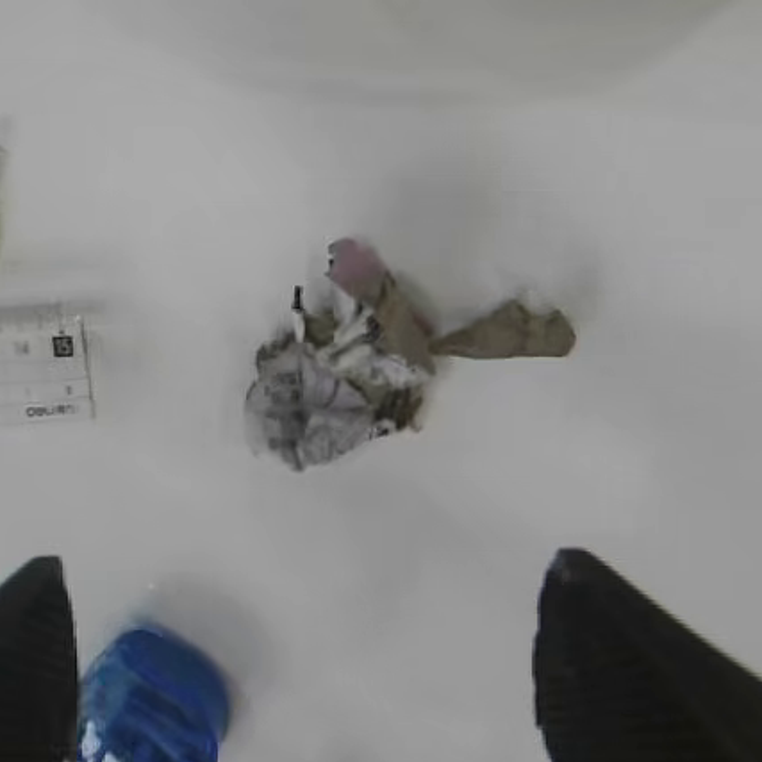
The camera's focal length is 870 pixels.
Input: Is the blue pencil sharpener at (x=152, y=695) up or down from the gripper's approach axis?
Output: down
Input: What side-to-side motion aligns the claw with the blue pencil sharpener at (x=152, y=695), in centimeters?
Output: left by 3.6
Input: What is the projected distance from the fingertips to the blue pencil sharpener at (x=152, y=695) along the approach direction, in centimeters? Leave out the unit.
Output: 7.0
